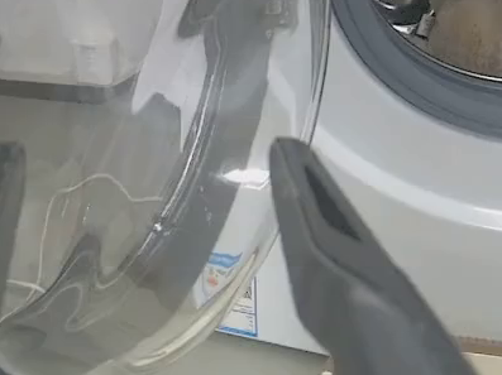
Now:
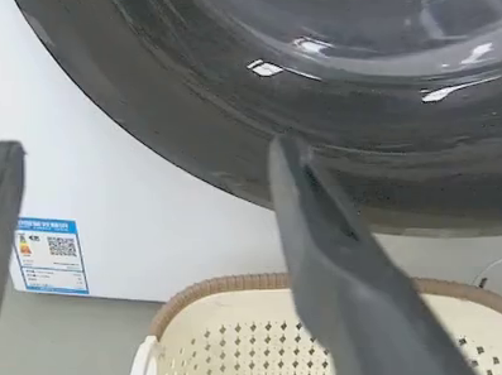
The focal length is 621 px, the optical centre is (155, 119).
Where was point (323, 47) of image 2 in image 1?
out of view
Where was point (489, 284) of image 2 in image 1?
out of view
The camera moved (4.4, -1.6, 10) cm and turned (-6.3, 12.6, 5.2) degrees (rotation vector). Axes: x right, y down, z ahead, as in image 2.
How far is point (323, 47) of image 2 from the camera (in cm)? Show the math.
Match in image 1: out of view, so can't triangulate
Depth ≈ 44.1 cm
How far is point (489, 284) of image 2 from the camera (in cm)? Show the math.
Match in image 1: out of view, so can't triangulate
Depth ≈ 55.8 cm
